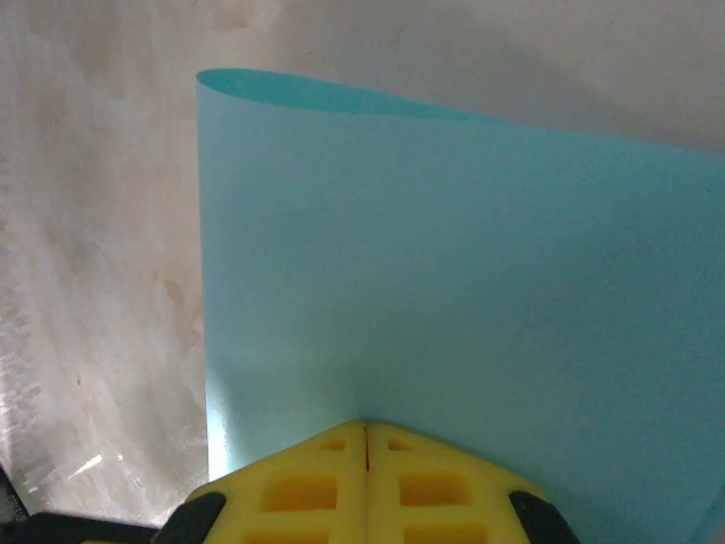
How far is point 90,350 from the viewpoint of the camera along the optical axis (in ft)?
0.616

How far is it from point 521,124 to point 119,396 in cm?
18.1

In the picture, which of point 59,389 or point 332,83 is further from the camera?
point 59,389

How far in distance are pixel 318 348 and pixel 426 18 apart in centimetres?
6.3

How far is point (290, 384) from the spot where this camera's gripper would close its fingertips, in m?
0.022

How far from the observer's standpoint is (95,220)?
0.513 ft

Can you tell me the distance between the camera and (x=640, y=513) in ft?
0.208

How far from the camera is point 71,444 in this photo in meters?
0.235

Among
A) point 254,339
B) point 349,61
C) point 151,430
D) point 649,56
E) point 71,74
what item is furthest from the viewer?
point 151,430

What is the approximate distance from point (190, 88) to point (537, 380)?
0.100 meters

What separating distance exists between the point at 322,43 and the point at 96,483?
0.240 m

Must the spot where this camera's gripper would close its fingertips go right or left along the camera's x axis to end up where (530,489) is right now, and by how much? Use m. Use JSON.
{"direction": "right", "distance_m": 0.024}

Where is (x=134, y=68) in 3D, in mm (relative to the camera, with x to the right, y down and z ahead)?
(-63, -57, 121)

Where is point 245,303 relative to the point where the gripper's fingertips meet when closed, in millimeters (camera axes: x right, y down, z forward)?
(-28, -29, 11)

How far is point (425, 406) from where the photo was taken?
81 mm

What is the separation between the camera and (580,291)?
0.060 metres

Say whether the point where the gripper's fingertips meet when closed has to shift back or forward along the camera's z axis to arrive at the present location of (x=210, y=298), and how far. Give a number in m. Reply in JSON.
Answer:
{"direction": "forward", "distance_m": 0.022}

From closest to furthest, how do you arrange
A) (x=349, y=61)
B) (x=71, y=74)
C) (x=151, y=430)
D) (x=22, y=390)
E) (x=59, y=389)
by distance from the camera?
1. (x=349, y=61)
2. (x=71, y=74)
3. (x=151, y=430)
4. (x=59, y=389)
5. (x=22, y=390)

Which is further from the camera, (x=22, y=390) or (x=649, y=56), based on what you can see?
(x=22, y=390)

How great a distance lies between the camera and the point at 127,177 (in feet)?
0.446

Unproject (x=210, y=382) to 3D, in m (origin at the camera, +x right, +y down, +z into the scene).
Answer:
(-0.043, 0.030, 0.126)

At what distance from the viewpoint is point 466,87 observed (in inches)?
2.60

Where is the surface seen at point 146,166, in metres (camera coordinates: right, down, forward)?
(-0.062, -0.032, 0.127)

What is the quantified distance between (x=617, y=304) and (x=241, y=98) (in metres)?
0.075

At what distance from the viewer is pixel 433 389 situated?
0.079 metres

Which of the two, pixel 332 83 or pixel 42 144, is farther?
pixel 42 144

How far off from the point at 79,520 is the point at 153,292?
6.4 centimetres
